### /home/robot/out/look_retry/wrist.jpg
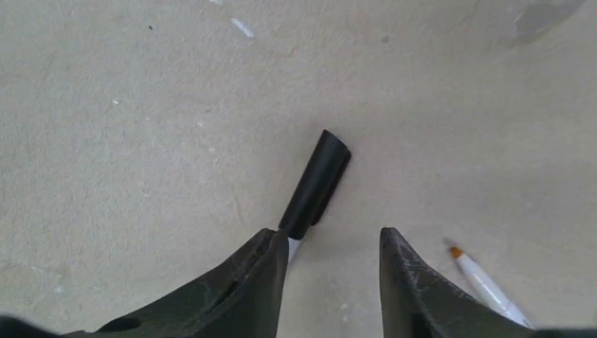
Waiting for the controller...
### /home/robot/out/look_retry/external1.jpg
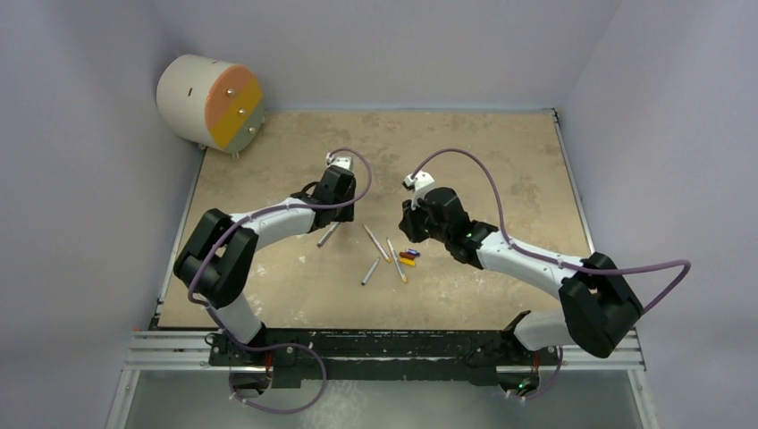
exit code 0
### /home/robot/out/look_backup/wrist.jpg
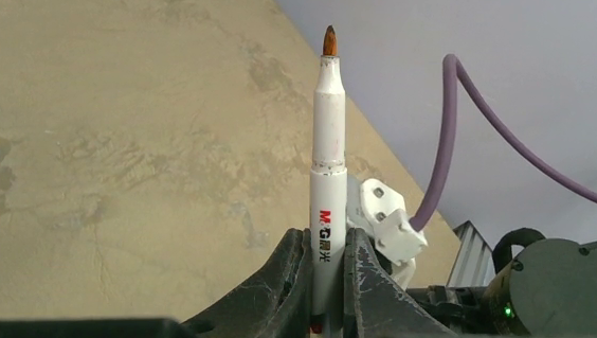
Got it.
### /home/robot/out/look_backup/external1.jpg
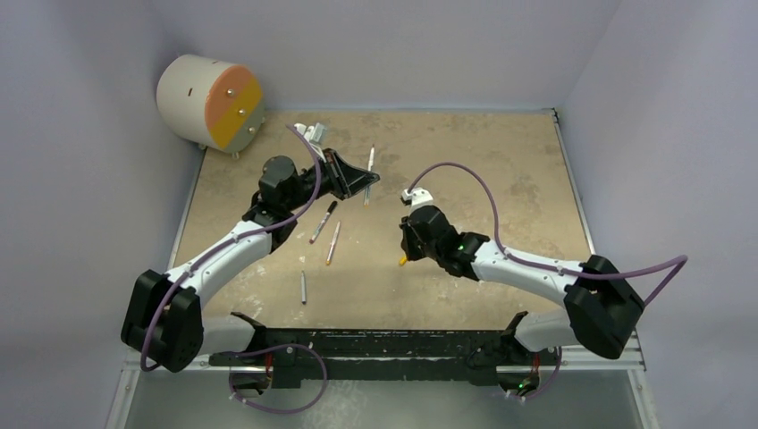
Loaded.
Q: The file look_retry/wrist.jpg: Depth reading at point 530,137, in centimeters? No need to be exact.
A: 17
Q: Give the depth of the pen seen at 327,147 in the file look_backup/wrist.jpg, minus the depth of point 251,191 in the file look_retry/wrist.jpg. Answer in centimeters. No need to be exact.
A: -7
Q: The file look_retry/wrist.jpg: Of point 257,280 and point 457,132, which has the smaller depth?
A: point 257,280
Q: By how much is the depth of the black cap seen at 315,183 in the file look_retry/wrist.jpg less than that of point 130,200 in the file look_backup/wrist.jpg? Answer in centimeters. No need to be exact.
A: 25
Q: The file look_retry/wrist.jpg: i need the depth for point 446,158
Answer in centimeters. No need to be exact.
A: 18
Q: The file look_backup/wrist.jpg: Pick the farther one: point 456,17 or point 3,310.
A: point 456,17
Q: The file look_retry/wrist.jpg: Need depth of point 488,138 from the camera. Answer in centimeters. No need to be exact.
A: 18
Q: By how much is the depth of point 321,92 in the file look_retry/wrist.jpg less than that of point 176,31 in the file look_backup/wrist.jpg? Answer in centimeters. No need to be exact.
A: 39
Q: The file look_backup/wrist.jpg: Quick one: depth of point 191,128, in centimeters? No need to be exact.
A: 51
